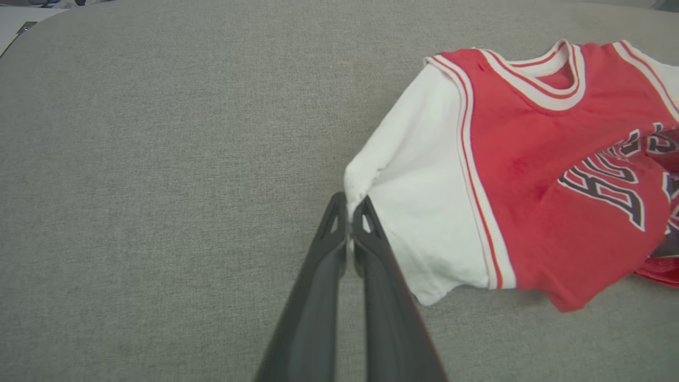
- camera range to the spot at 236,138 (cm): 20
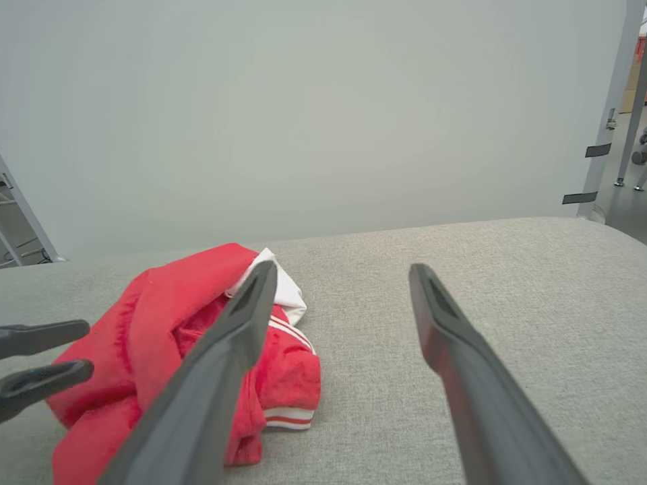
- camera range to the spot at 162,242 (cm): 75
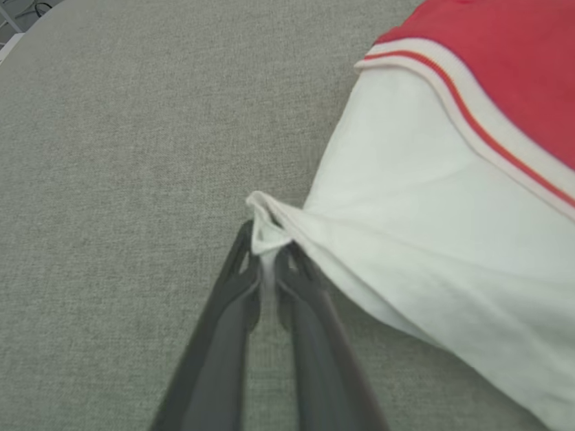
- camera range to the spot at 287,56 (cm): 18
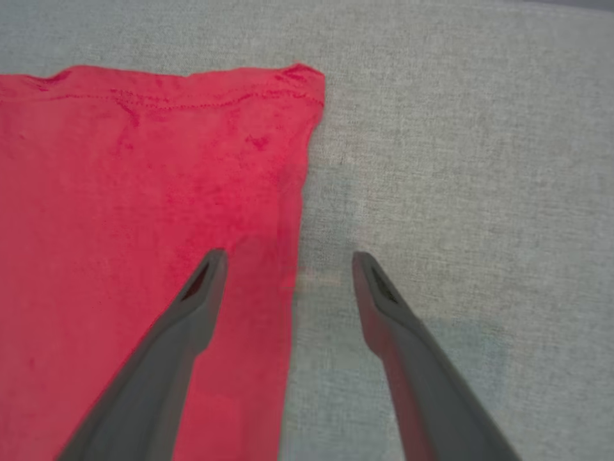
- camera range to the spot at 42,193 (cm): 14
